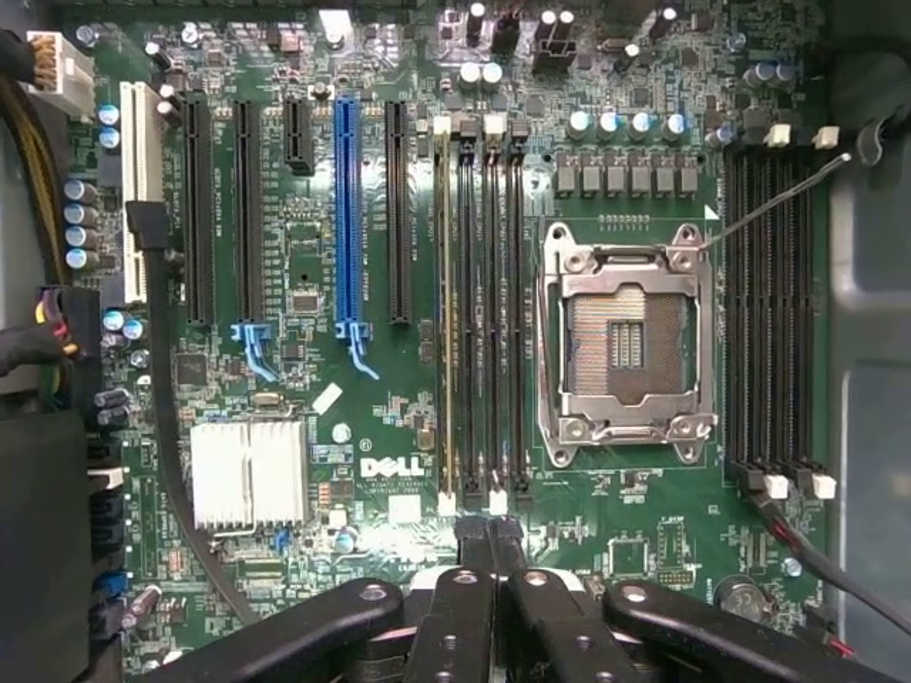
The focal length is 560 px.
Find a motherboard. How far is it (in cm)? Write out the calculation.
Position in the image: (457, 298)
Edge pixels: (103, 338), (826, 328)
Size in pixels = √((826 - 103)² + (338 - 328)²) = 723 px
Real size ≈ 30.5 cm
Depth = focal length · real size / size in pixels = 560 · 30.5 / 723 = 23.6 cm
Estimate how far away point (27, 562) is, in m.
0.178
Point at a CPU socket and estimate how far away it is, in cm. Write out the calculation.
Position in the image: (624, 312)
Edge pixels: (622, 244), (628, 445)
Size in pixels = √((628 - 622)² + (445 - 244)²) = 201 px
Real size ≈ 8.5 cm
Depth = focal length · real size / size in pixels = 560 · 8.5 / 201 = 23.7 cm
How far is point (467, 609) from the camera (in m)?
0.096
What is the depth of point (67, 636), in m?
0.197
